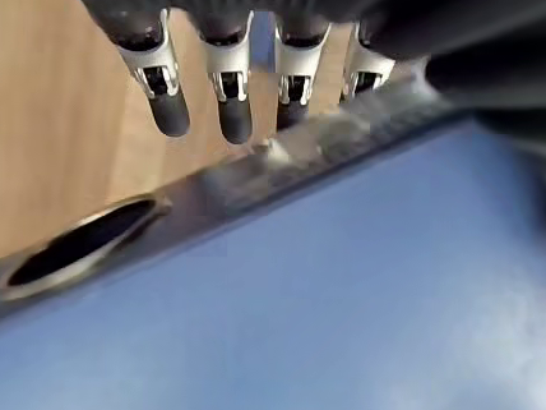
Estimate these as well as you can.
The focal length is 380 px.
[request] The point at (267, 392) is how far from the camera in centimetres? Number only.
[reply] 6.8
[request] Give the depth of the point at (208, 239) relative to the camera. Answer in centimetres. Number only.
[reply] 6.4
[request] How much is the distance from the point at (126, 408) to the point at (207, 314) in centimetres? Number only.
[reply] 2.4
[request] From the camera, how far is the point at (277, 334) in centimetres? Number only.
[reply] 6.4
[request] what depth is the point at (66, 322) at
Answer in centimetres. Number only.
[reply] 6.2
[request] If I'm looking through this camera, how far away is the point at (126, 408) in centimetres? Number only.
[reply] 6.9
